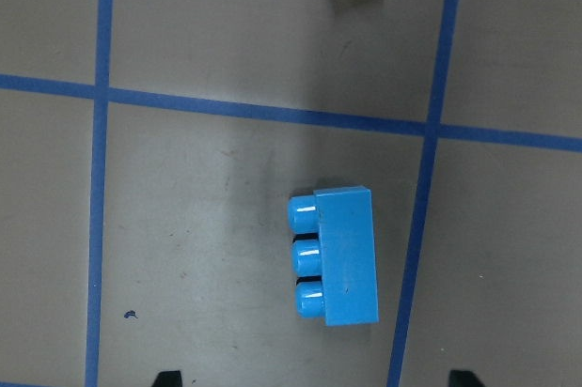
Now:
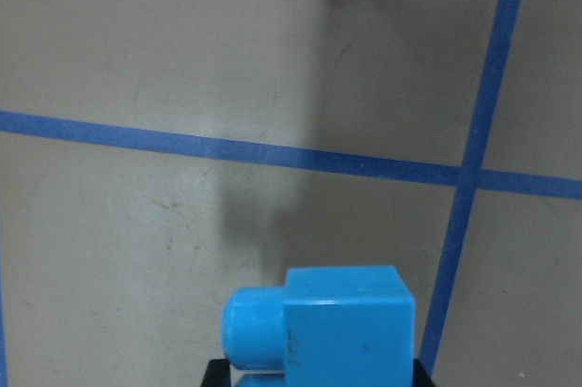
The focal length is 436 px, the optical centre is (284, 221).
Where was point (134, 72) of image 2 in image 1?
[208, 61]
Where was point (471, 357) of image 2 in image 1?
[442, 263]
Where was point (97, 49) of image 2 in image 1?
[184, 46]
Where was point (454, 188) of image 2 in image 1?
[423, 137]
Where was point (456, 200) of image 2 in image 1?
[424, 146]
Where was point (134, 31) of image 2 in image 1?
[209, 34]
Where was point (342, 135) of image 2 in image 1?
[346, 102]
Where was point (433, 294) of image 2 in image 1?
[413, 215]
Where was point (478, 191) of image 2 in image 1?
[439, 139]
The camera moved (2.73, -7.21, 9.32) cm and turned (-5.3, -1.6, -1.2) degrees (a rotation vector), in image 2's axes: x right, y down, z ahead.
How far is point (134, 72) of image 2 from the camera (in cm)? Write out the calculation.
Match in image 1: (208, 61)
Lens distortion: small
With the camera's turn undone = (208, 61) rotated by (5.3, 1.6, 1.2) degrees = (222, 13)
Disparity in x = 222 - 134 = 88 px
Pixels from centre = 222 - 284 = -62 px
Depth = (focal length · move right - pixels from centre · move ahead) / disparity = (436 · 2.73 - (-62) · 9.32) / 88 = (1190.28 - (-577.84)) / 88 = 1768.12 / 88 = 20.1 cm
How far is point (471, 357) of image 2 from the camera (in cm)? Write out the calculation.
Match in image 1: (442, 263)
Lens distortion: small
With the camera's turn undone = (442, 263) rotated by (5.3, 1.6, 1.2) degrees = (455, 226)
Disparity in y = 226 - 357 = -131 px
Pixels from centre = 226 - 221 = 5 px
Depth = (focal length · move down - pixels from centre · move ahead) / disparity = (436 · (-7.21) - 5 · 9.32) / (-131) = (-3143.56 - 46.6) / (-131) = -3190.16 / (-131) = 24.4 cm
